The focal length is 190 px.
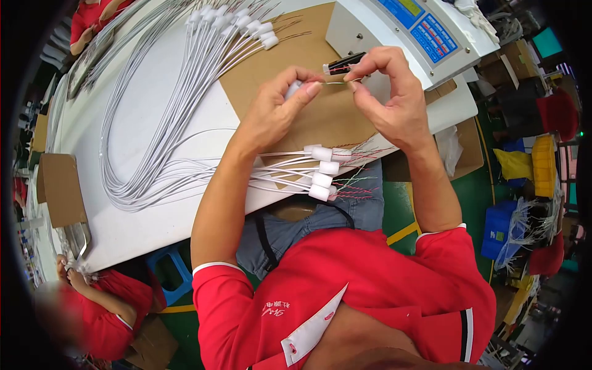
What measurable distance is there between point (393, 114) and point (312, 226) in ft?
1.258

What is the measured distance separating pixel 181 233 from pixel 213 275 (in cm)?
15.2

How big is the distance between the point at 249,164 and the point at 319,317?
0.222 m

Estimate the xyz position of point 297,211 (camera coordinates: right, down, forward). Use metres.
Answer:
(-0.015, 0.103, 0.636)

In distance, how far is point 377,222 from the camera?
0.507 metres

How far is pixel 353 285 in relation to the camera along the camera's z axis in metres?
0.240

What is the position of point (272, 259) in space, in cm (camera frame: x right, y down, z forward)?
(-7.8, 20.8, 46.7)

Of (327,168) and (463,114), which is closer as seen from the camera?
(327,168)

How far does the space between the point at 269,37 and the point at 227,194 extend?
0.340 m

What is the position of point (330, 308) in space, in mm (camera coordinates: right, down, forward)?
(36, 159, 196)

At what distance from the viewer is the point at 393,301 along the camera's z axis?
6.91 inches

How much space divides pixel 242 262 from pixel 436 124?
63.6 centimetres

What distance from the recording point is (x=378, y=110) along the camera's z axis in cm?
18.3

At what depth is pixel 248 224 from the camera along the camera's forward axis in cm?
49.8

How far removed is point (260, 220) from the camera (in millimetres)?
511

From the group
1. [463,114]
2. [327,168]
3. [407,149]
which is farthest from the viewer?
[463,114]

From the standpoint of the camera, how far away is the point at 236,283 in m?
0.264

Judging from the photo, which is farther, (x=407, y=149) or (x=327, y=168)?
(x=327, y=168)

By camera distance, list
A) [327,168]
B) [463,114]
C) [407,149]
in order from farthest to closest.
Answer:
[463,114], [327,168], [407,149]

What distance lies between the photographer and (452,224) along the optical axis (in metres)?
0.253

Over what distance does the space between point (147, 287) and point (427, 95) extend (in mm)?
1340

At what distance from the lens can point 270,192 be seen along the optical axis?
35.0cm
